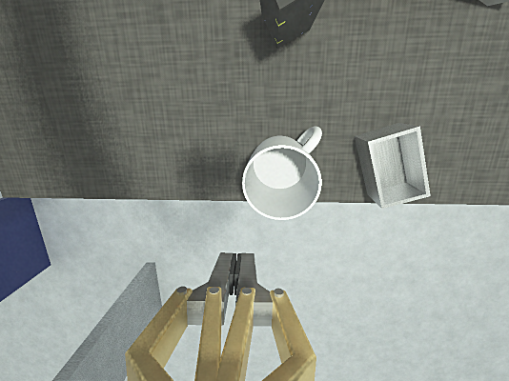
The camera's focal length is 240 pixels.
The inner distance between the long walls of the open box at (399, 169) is 5 centimeters.
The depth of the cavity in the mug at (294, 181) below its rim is 8 centimeters.
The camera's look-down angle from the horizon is 69 deg.
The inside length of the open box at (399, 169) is 8 centimeters.
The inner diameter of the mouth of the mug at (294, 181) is 8 centimeters.
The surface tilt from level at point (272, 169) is 0 deg.
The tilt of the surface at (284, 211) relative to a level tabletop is 90 deg.
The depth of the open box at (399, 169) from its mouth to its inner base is 4 centimeters.
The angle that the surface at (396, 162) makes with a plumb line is 90 deg.
